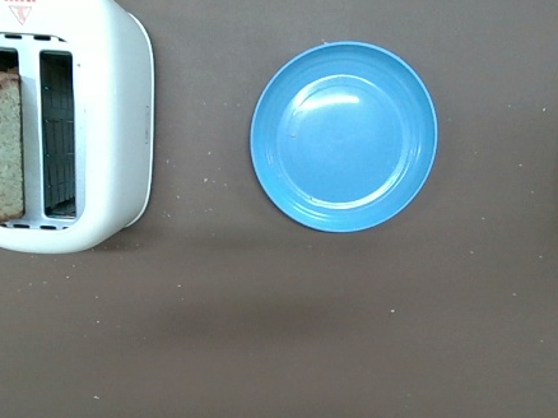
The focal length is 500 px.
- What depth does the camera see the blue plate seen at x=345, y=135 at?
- Approximately 53.6 cm.
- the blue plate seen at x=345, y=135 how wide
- My estimate is 19.8 cm.
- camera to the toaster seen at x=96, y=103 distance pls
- Its depth is about 37.9 cm.
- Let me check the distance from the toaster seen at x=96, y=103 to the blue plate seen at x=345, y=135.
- 27.2 cm or so.
